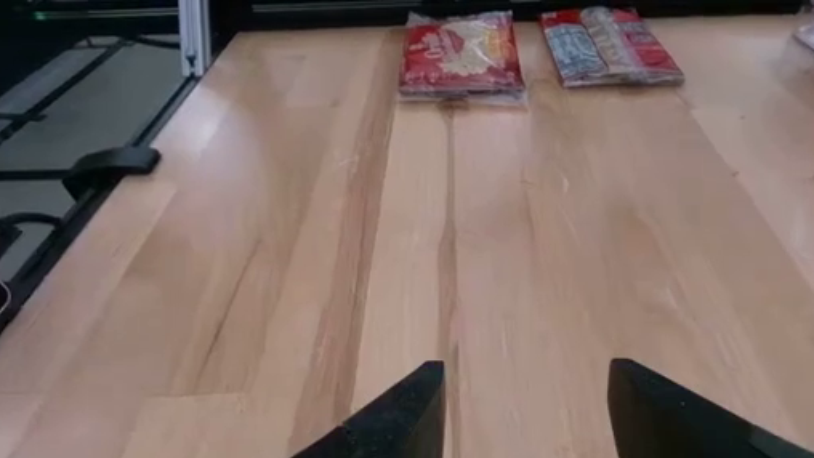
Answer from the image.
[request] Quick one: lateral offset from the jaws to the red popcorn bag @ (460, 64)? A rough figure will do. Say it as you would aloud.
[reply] left twenty-five millimetres
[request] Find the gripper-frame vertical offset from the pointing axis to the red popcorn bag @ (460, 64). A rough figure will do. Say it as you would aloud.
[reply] up eighty-one millimetres
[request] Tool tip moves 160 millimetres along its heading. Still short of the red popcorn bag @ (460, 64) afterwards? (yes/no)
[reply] yes
